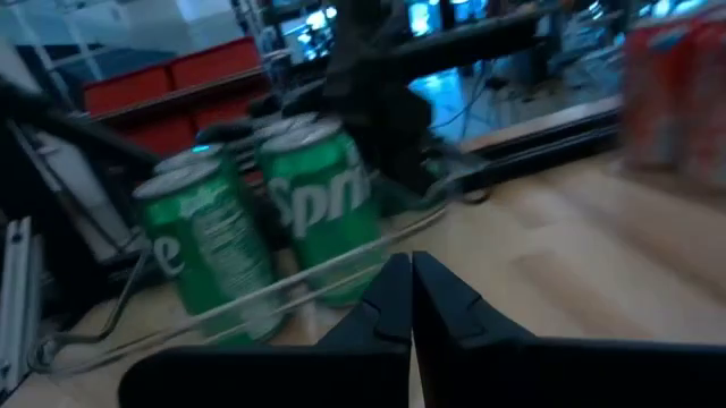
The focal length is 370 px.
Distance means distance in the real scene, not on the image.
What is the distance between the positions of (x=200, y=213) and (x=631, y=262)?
273 mm

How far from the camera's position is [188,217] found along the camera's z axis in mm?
222

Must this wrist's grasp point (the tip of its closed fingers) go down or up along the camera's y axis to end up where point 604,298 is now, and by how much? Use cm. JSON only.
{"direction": "down", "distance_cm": 3.6}

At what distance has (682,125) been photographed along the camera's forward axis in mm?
289

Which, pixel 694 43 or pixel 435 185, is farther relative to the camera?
pixel 435 185

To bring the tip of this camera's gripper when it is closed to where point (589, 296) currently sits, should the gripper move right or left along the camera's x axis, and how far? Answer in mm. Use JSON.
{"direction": "right", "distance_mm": 124}

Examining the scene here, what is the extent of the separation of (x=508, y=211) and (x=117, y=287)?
41.0 centimetres

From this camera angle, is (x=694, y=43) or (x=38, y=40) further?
(x=38, y=40)

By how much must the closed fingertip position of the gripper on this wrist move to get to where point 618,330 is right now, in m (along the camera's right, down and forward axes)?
(0.123, 0.047, 0.083)

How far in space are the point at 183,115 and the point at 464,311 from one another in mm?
1258

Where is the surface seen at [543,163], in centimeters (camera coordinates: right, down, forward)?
(18.9, -4.4, 38.8)

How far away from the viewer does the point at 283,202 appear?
0.238 meters

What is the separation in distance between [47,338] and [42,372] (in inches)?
1.85

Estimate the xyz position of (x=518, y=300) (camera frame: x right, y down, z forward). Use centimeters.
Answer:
(9.7, 6.0, 23.2)

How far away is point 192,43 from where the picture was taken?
7.113ft

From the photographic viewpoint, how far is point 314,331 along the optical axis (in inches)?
10.14

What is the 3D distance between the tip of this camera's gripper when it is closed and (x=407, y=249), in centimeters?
21.7

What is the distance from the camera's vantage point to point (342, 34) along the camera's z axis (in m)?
0.333

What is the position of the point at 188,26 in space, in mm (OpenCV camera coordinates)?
(-1033, -1052, 2146)

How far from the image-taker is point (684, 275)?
0.212 metres

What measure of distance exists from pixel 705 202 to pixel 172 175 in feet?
1.224

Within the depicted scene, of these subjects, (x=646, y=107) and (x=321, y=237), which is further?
(x=646, y=107)

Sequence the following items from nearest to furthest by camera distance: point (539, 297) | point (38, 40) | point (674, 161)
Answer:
point (539, 297) < point (674, 161) < point (38, 40)

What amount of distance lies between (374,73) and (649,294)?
0.850 ft

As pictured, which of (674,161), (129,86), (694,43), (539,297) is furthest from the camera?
(129,86)

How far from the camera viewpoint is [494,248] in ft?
0.951

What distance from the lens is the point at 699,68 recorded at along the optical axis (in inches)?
10.10
